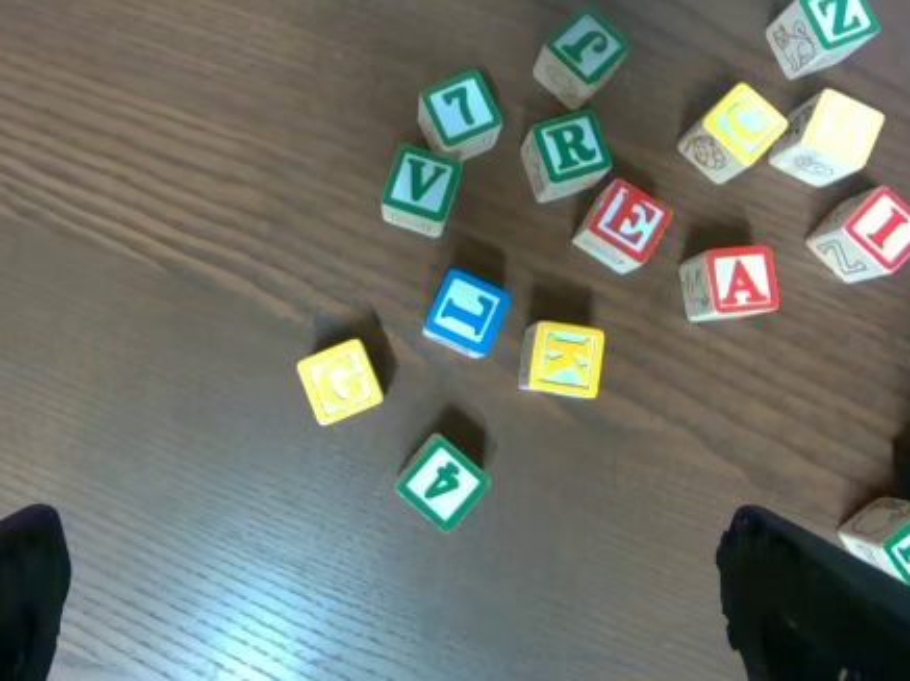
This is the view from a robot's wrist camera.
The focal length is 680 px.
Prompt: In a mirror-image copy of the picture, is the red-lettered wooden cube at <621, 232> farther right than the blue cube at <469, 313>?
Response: No

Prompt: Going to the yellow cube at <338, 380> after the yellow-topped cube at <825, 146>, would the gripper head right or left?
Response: Left

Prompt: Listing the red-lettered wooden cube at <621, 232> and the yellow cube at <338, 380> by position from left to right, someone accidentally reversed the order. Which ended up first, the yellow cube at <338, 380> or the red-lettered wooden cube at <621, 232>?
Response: The red-lettered wooden cube

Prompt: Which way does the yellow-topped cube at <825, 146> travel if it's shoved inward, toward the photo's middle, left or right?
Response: Left

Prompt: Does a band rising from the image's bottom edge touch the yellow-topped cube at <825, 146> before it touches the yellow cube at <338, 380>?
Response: No

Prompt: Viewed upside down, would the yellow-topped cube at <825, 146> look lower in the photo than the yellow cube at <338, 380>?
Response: Yes

